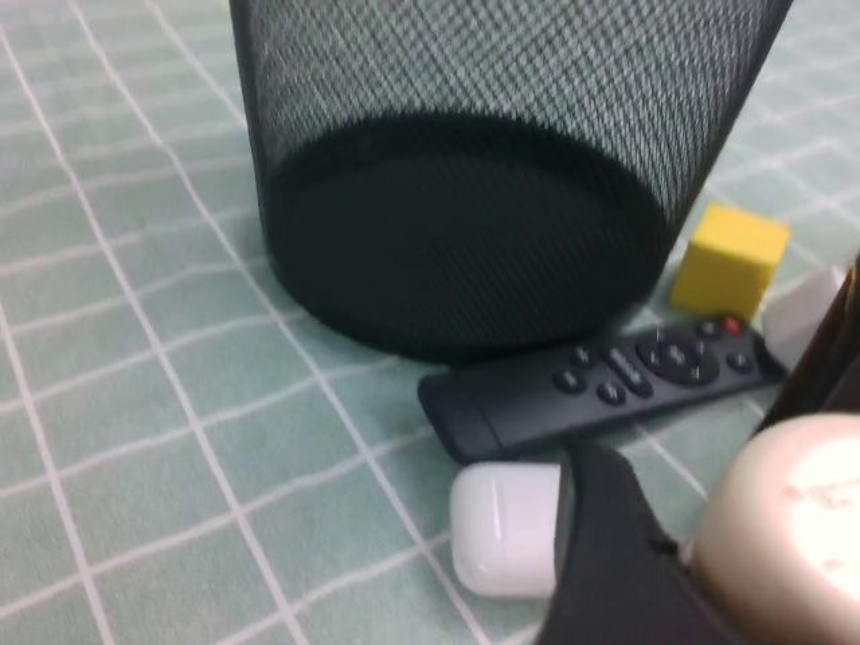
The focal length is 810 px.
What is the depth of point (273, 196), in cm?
30.2
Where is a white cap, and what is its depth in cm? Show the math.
Location: (503, 503)
Endpoints: (505, 464), (505, 597)
Span in the image = 597 − 464 = 133 px
Actual span ≈ 4.1 cm
Depth = focal length × actual span / span in the image = 810 × 4.1 / 133 = 25.0 cm
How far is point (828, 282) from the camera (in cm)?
28.8
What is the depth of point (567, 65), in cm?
22.3
